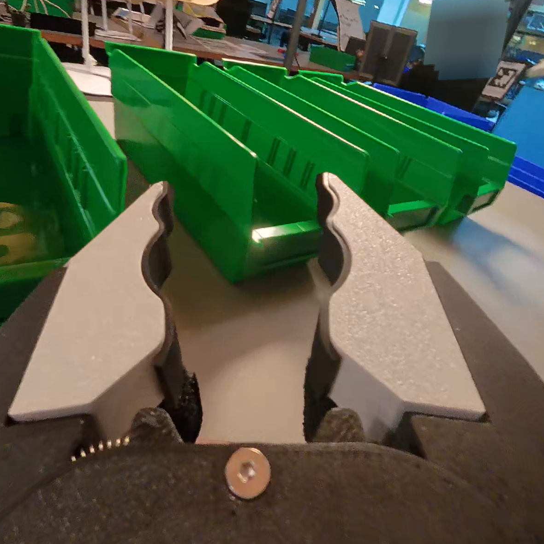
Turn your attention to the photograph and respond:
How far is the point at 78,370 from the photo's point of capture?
0.07m

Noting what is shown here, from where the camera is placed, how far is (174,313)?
0.24 metres

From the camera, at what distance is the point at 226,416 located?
19.7 cm

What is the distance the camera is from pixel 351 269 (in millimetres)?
93

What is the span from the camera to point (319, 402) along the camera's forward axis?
0.694ft

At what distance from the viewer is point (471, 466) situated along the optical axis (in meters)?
0.06

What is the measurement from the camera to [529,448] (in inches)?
2.51

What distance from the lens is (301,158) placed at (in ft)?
1.00

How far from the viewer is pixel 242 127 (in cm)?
35.2
